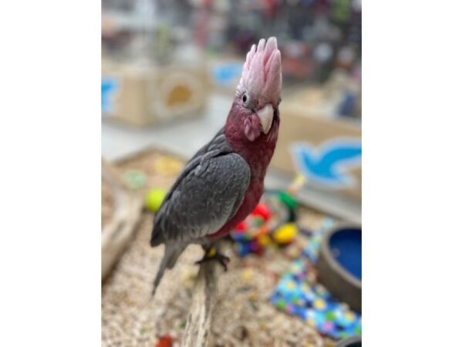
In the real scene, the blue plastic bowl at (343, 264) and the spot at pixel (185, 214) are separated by 15.7 inches, point to point.
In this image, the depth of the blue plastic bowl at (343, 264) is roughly 41.6 inches.
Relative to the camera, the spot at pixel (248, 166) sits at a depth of 29.8 inches.
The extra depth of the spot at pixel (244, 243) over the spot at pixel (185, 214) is 12.3 inches.
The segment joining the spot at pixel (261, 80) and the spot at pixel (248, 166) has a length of 4.8 inches.
